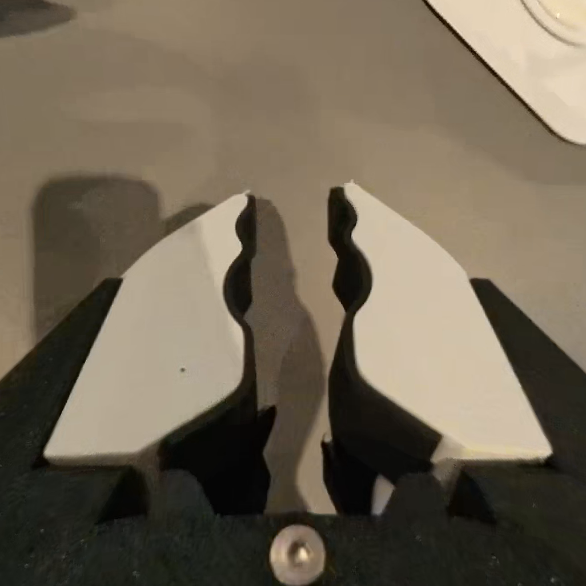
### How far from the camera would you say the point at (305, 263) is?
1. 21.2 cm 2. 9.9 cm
1

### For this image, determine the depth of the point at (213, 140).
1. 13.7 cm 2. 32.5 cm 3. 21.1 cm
3

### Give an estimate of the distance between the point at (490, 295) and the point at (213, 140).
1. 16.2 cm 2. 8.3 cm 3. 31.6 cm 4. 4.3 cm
1

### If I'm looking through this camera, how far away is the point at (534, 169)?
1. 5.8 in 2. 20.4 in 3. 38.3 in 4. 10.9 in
4

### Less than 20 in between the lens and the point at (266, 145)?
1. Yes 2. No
1

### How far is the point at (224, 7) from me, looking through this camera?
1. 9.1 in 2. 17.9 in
1

